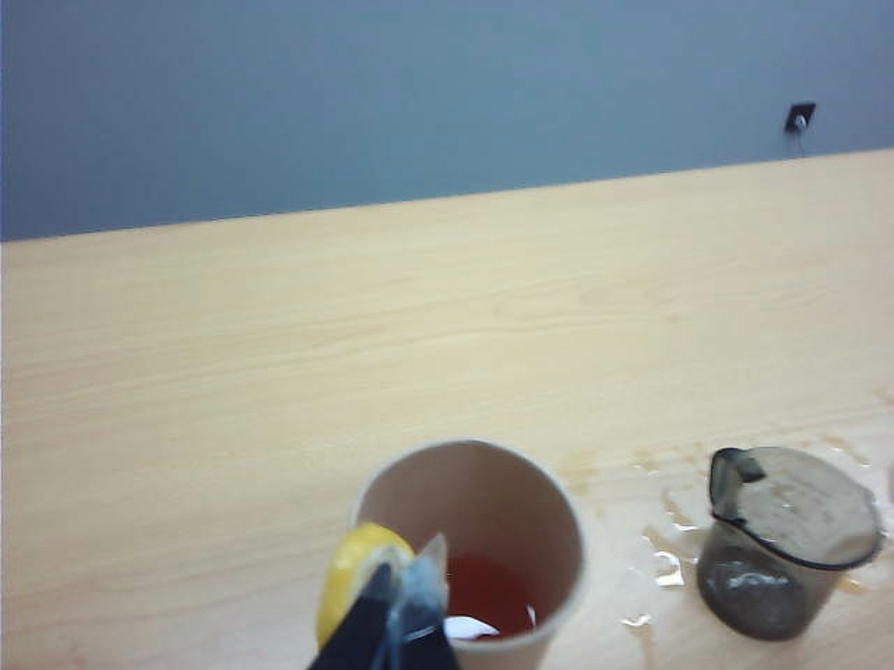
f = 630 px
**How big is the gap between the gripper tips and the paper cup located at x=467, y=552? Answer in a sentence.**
The gap from the gripper tips to the paper cup located at x=467, y=552 is around 16 cm.

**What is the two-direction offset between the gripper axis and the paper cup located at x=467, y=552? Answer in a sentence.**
The sideways and vertical offset from the gripper's axis to the paper cup located at x=467, y=552 is 1 cm to the right and 12 cm down.

